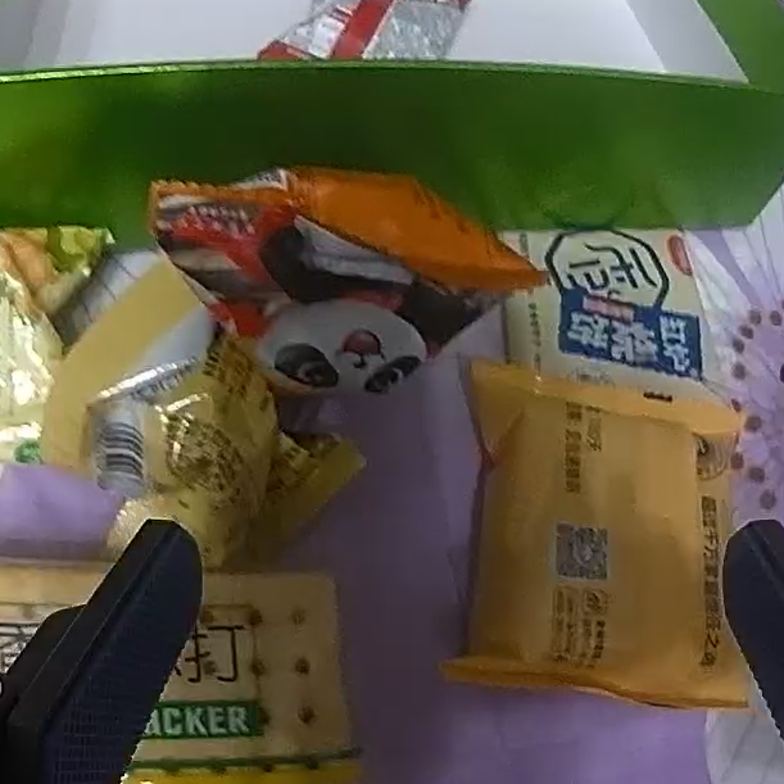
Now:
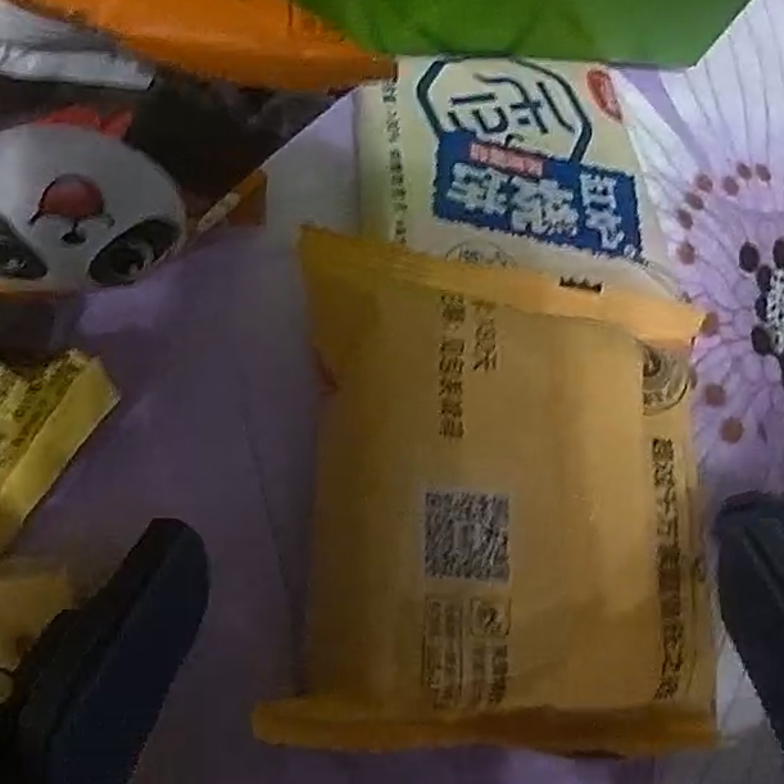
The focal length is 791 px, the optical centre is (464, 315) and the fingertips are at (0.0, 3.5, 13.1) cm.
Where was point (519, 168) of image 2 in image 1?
[616, 315]
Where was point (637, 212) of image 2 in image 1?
[700, 344]
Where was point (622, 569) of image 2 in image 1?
[681, 580]
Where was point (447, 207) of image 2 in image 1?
[568, 343]
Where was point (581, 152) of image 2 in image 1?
[661, 301]
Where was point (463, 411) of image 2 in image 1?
[580, 476]
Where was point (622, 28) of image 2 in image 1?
[694, 205]
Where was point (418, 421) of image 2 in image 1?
[551, 481]
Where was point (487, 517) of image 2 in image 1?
[593, 542]
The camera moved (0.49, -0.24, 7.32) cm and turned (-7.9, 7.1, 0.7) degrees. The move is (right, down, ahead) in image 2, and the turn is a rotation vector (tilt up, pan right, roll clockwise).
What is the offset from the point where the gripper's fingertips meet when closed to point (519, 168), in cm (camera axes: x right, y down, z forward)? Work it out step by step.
Match in image 1: (616, 315)
Lens distortion: small
With the camera's turn undone = (616, 315) rotated by (7.9, -7.1, -0.7) degrees = (516, 205)
Shift in y = 205 - 168 = 37 px
Pixels from centre = 205 - 315 = -110 px
Depth = (focal length * move down - pixels from centre * move ahead) / shift = (791 * (-0.24) - (-110) * 7.32) / 37 = (-189.84 - (-805.2)) / 37 = 615.36 / 37 = 16.6 cm
Right of the camera = (x - centre x) * depth / focal length = (519 - 464) * 16.6 / 791 = 1.2 cm
Down from the camera = (y - centre y) * depth / focal length = (168 - 315) * 16.6 / 791 = -3.1 cm
From the fingertips = (right, down, depth) - fingertips = (1.2, -3.1, 16.6) - (0.0, 3.5, 13.1) = (1.2, -6.6, 3.5) cm
Between the fingers? no
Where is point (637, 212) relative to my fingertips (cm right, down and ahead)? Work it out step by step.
Match in image 1: (700, 344)
Lens distortion: too large to triangulate
Estimated depth ≈ 17.0 cm
Right of the camera = (x - centre x) * depth / focal length = (637 - 464) * 17.0 / 791 = 3.7 cm
Down from the camera = (y - centre y) * depth / focal length = (212 - 315) * 17.0 / 791 = -2.2 cm
From the fingertips = (right, down, depth) - fingertips = (3.7, -2.2, 17.0) - (0.0, 3.5, 13.1) = (3.7, -5.7, 3.9) cm
Between the fingers? no
